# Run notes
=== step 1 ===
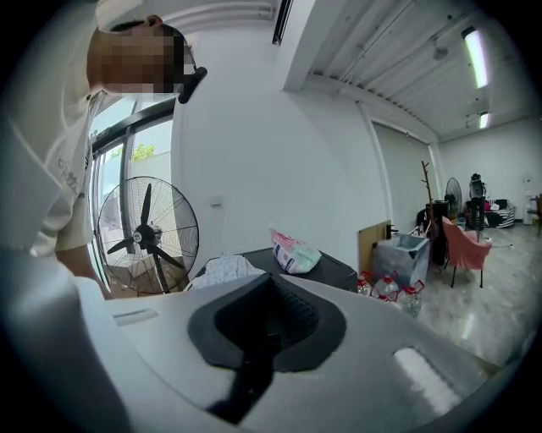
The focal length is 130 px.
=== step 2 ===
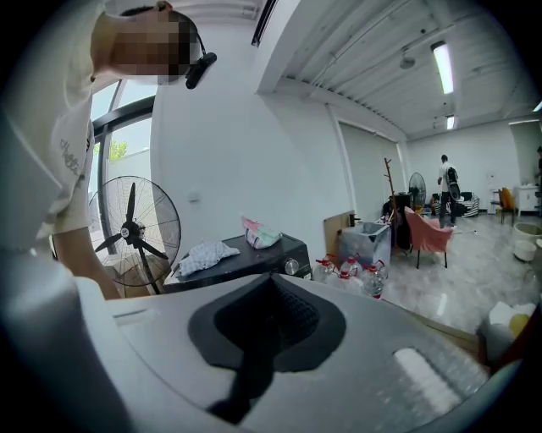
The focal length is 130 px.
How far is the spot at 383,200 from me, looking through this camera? ~238.7 cm.
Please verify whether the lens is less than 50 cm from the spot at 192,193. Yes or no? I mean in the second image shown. No.
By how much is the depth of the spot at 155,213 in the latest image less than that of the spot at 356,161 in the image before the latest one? 44.6 cm.
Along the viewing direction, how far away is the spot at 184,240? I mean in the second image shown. ~100.4 cm.
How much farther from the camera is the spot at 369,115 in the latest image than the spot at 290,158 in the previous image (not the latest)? 76.7 cm.
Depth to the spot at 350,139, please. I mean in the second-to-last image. ~120.2 cm.
